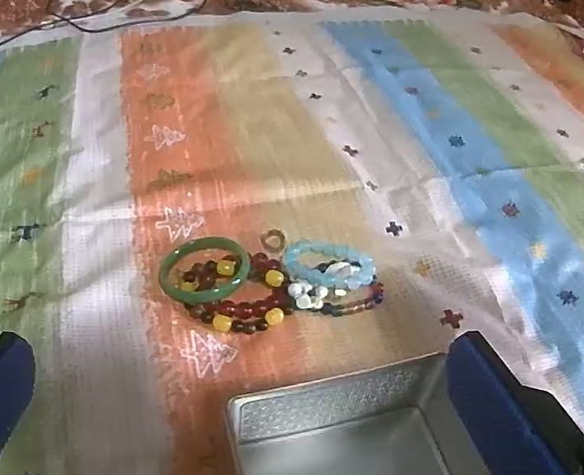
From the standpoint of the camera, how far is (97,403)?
30.2 centimetres

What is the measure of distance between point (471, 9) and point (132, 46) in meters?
0.653

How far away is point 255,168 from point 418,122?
219mm

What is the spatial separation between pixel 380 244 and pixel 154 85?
13.40 inches

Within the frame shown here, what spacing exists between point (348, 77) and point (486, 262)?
1.078 feet

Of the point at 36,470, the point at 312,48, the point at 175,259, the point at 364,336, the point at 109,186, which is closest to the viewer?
the point at 36,470

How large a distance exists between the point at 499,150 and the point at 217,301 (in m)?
0.386

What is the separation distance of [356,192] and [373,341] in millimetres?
164

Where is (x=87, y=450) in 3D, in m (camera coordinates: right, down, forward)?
(-0.122, 0.135, 0.276)

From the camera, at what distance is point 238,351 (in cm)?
36.1

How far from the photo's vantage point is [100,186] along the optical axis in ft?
1.506

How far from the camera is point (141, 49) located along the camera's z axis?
64.1cm

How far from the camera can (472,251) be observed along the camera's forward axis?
44.5 centimetres

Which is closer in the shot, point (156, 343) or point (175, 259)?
point (156, 343)

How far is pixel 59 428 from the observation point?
11.14 inches

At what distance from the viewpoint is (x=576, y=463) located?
69 mm

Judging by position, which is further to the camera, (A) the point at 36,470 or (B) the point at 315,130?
(B) the point at 315,130

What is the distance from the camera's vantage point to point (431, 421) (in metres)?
0.318

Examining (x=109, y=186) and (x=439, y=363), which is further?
(x=109, y=186)

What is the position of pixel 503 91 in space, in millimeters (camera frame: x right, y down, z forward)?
(312, -205, 672)

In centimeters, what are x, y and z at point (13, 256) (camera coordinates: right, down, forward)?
(-23.5, 2.0, 38.5)

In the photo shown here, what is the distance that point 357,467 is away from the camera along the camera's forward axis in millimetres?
301

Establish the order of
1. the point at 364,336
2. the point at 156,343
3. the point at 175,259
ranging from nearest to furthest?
the point at 156,343 < the point at 364,336 < the point at 175,259
